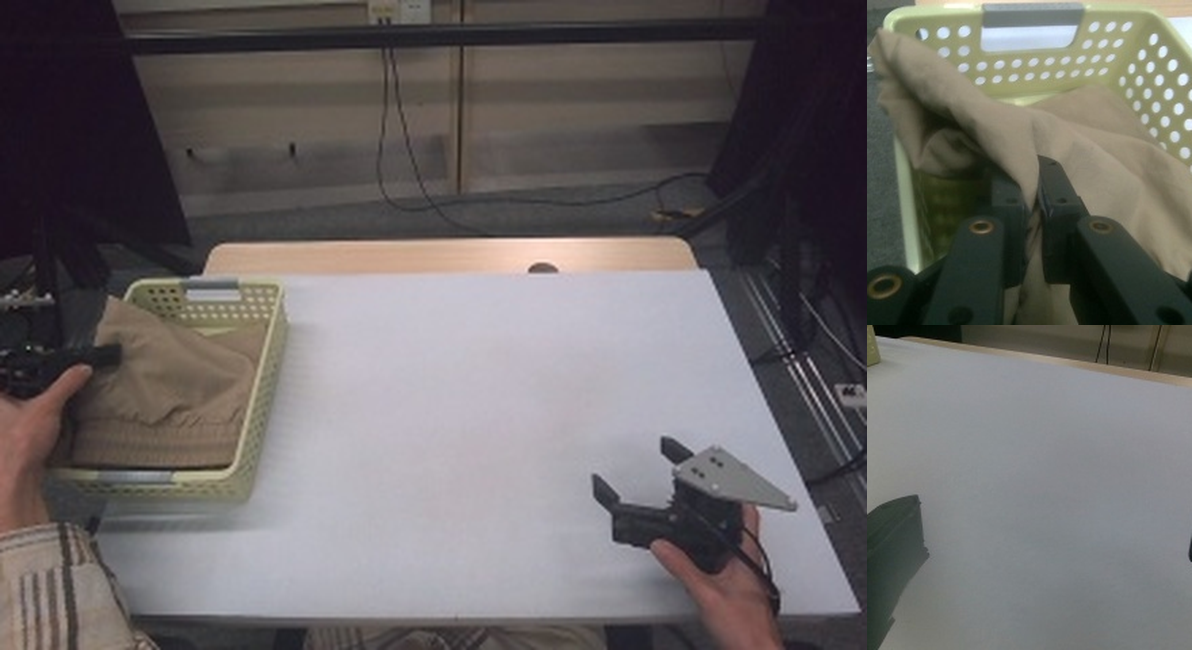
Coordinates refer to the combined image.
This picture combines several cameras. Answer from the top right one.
Tell me how far into the scene pixel x=1021, y=93 sits, measured from the camera. Roughly is fine. Write numbers in words.
two hundred seventy-one millimetres
What's the distance to pixel x=1019, y=226 from the camera position? Roughly is fine. Write numbers in words.
eighty millimetres
How far is pixel x=990, y=18 from me, looking through this camera? Roughly is fine. Write numbers in words.
two hundred five millimetres
does the camera sit more than 100 millimetres from pixel x=1049, y=217
no
Distance from camera: which is greater, pixel x=1013, y=283 or pixel x=1160, y=191?
pixel x=1160, y=191
what is distance between pixel x=1021, y=93 and pixel x=1160, y=191
Roughly is fine. Write numbers in words.
one hundred forty millimetres
In this image, is pixel x=981, y=117 over 44 millimetres away from the camera?
yes
